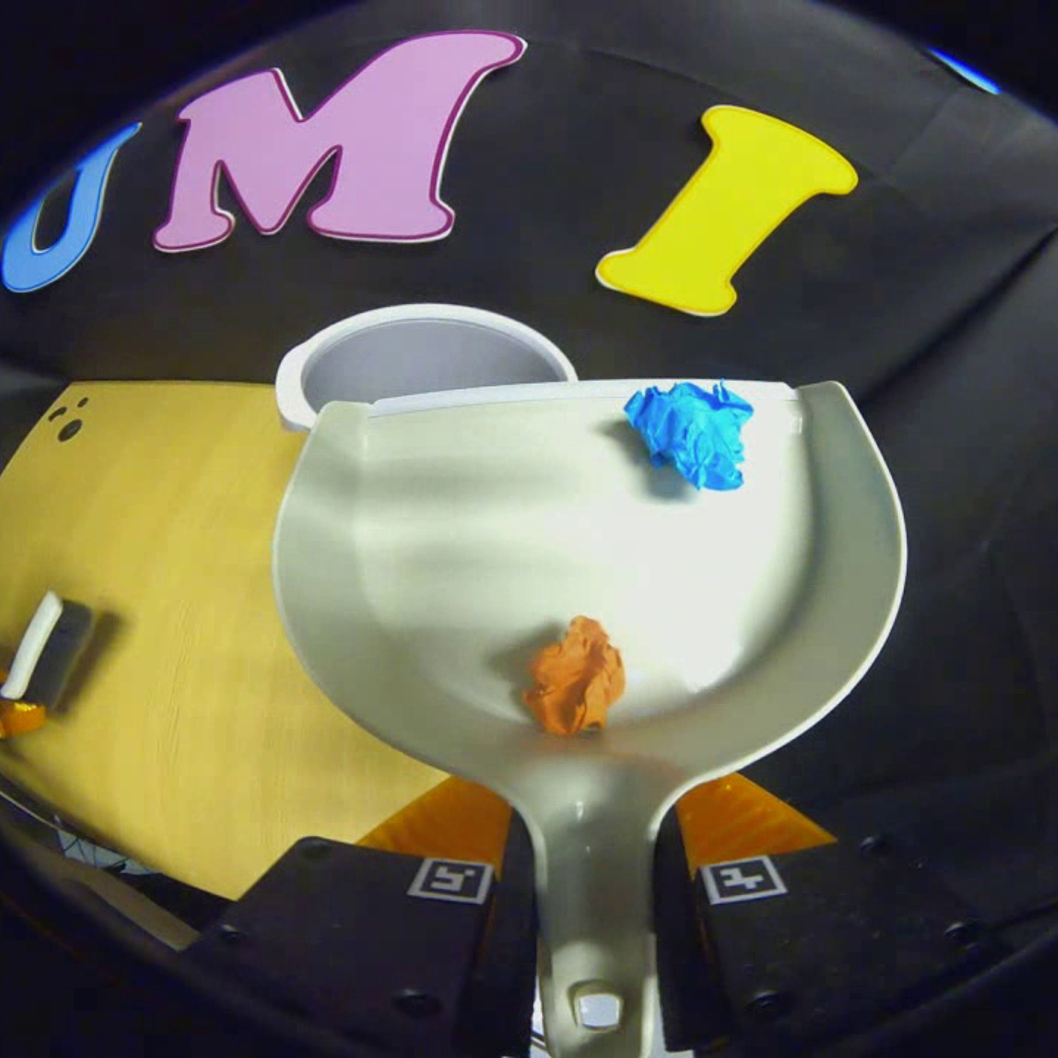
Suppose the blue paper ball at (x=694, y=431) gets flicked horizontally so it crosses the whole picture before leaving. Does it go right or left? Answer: left
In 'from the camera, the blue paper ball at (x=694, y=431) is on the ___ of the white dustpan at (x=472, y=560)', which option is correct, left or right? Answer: right
